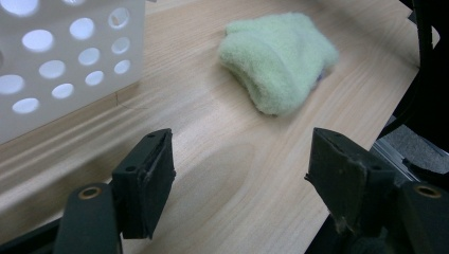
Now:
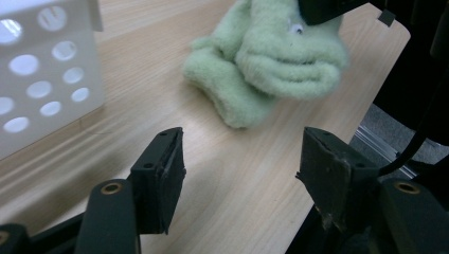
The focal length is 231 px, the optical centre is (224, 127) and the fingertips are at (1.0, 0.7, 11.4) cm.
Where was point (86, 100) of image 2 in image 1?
[126, 72]
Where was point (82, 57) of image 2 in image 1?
[132, 27]
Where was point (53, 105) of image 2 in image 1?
[97, 74]
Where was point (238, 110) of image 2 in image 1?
[275, 96]
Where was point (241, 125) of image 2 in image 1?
[275, 112]
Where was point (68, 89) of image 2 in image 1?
[113, 59]
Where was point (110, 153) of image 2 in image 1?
[145, 129]
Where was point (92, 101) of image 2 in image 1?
[131, 74]
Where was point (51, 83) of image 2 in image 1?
[100, 51]
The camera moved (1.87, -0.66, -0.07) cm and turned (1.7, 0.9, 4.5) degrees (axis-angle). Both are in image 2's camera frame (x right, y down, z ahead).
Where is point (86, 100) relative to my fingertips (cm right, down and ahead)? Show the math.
Match in image 1: (126, 72)
Lens distortion: small
Corrected for the turn = (126, 72) rotated by (-1.7, -0.9, -4.5) degrees = (119, 87)
Parallax in x = 119 - 86 = 33 px
Pixels from centre = 119 - 224 = -105 px
Depth = (focal length * move right - pixels from centre * move ahead) / parallax = (231 * 1.87 - (-105) * (-0.07)) / 33 = (431.97 - 7.35) / 33 = 424.62 / 33 = 12.9 cm
Right of the camera = (x - centre x) * depth / focal length = (86 - 224) * 12.9 / 231 = -7.7 cm
Down from the camera = (y - centre y) * depth / focal length = (100 - 127) * 12.9 / 231 = -1.5 cm
From the fingertips = (right, down, depth) - fingertips = (-7.7, -1.5, 12.9) - (1.0, 0.7, 11.4) = (-8.7, -2.2, 1.5) cm
Would closing now pinch that exact spot? no
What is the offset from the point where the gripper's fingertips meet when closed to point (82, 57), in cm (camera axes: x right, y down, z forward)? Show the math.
Match in image 1: (132, 27)
Lens distortion: small
Corrected for the turn = (132, 27) rotated by (-1.7, -0.9, -4.5) degrees = (122, 42)
Parallax in x = 122 - 82 = 40 px
Pixels from centre = 122 - 224 = -102 px
Depth = (focal length * move right - pixels from centre * move ahead) / parallax = (231 * 1.87 - (-102) * (-0.07)) / 40 = (431.97 - 7.14) / 40 = 424.83 / 40 = 10.6 cm
Right of the camera = (x - centre x) * depth / focal length = (82 - 224) * 10.6 / 231 = -6.5 cm
Down from the camera = (y - centre y) * depth / focal length = (57 - 127) * 10.6 / 231 = -3.2 cm
From the fingertips = (right, down, depth) - fingertips = (-6.5, -3.2, 10.6) - (1.0, 0.7, 11.4) = (-7.5, -3.9, -0.8) cm
Would closing now pinch that exact spot? no
